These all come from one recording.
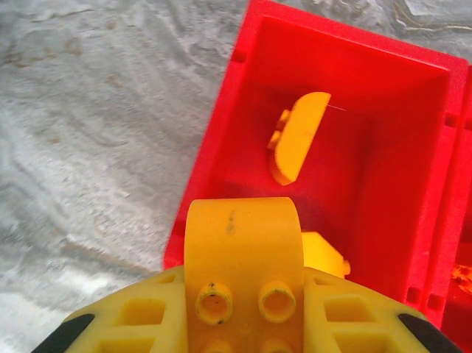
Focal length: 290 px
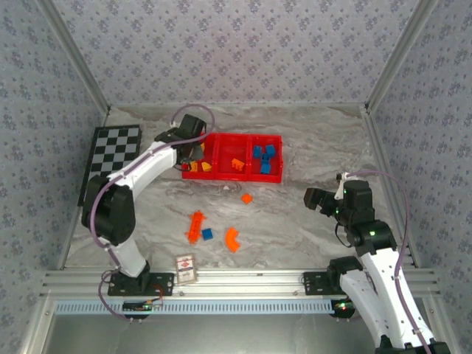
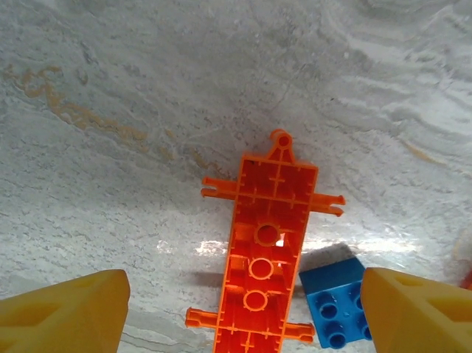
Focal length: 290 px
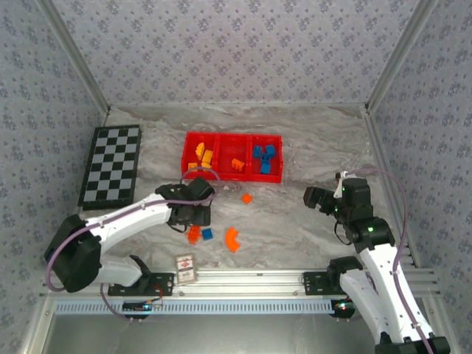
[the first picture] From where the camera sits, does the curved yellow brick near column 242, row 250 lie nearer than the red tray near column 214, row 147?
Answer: Yes
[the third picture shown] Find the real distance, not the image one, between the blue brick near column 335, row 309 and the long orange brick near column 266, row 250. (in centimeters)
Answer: 4.3
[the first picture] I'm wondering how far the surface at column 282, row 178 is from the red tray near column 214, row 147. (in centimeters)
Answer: 7.0
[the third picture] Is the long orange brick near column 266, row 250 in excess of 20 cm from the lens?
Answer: No
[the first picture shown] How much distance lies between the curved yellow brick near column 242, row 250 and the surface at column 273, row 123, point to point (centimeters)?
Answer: 16.0
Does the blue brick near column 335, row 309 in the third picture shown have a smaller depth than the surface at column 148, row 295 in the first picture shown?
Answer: No
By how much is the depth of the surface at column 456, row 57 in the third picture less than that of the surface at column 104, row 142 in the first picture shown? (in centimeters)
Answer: 8.8
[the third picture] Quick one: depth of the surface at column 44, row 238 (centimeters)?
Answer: 15.0
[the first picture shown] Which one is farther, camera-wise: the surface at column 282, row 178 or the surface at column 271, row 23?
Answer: surface at column 282, row 178
